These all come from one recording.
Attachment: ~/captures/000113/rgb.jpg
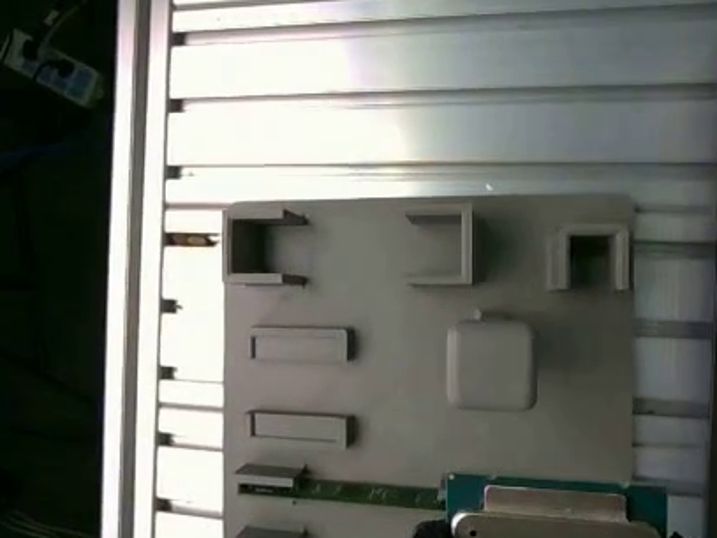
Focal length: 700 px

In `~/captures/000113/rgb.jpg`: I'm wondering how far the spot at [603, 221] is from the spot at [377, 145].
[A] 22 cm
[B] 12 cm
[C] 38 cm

[B]

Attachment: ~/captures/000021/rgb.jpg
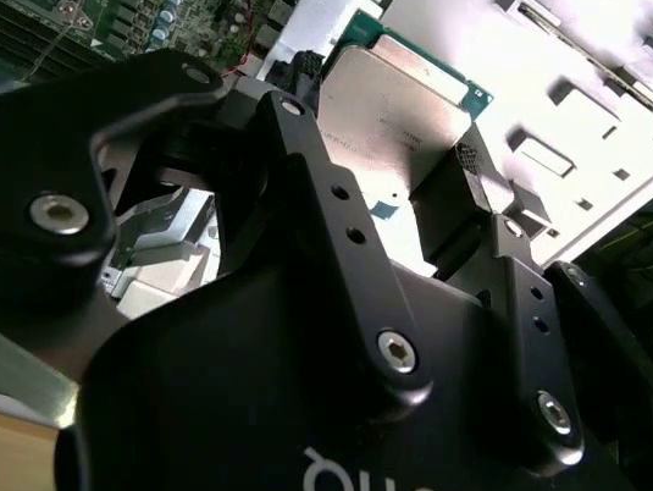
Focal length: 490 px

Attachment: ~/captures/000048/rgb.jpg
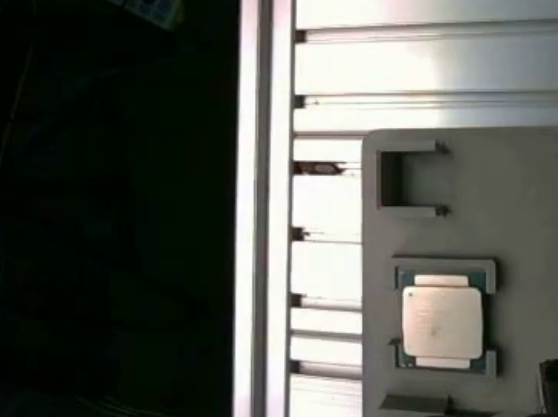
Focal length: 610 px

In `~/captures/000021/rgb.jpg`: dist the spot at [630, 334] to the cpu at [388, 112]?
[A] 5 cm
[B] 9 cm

[B]

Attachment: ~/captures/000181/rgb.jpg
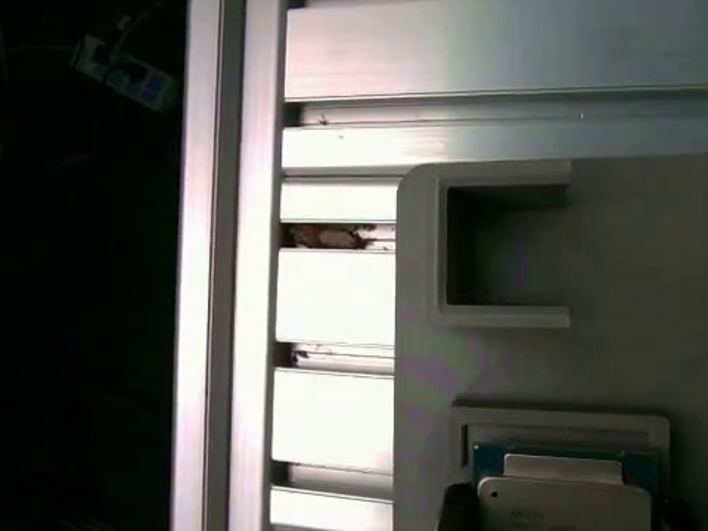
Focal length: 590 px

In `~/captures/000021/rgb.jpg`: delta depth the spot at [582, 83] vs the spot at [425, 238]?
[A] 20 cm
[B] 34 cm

[A]

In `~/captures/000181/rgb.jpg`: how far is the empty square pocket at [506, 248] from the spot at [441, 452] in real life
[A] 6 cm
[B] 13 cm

[A]

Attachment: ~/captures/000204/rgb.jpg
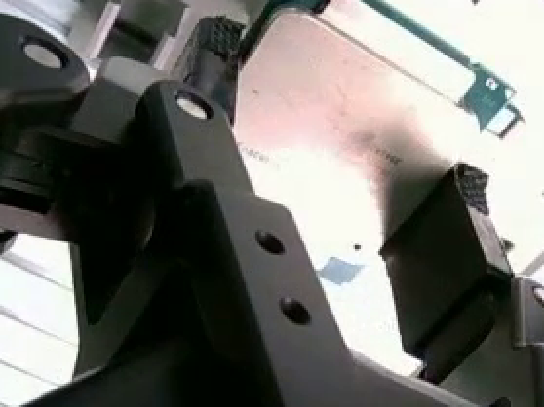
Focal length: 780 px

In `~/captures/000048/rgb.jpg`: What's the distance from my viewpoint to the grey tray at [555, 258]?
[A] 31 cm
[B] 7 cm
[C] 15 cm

[A]

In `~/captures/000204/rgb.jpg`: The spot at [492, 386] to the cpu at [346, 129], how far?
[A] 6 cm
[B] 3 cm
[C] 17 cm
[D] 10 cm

[A]

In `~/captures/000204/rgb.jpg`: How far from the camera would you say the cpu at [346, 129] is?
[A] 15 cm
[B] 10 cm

[A]

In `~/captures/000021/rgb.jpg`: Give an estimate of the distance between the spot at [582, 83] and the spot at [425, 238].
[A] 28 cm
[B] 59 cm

[A]

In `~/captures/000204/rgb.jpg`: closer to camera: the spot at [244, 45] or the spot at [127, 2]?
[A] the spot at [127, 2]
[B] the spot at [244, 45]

[B]

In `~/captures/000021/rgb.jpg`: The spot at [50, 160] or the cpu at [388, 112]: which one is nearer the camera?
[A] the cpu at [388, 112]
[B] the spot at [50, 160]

[B]

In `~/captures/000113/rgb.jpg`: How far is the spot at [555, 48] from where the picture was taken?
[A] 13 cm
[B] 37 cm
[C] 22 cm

[B]

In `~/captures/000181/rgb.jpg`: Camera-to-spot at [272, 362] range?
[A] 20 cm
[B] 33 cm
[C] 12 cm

[A]

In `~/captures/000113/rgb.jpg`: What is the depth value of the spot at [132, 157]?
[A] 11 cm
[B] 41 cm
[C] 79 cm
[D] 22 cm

[B]

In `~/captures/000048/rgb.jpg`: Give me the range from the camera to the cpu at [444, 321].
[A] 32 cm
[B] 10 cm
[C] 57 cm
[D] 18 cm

[A]

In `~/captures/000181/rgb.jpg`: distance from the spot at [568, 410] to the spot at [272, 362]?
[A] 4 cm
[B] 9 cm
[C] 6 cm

[B]

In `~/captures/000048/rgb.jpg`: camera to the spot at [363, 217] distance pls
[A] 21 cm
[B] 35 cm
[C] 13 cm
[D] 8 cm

[B]

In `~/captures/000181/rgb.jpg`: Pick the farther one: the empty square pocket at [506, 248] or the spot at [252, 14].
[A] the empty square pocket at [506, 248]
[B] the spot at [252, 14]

[B]

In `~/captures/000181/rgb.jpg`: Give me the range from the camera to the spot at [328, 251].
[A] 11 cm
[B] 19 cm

[B]

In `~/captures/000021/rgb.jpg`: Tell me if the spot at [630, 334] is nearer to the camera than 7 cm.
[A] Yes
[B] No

[B]

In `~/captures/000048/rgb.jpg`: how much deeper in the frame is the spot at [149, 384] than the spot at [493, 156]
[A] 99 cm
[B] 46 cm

[A]

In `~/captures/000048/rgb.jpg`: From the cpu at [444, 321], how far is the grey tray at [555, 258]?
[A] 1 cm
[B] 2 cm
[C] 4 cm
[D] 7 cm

[D]

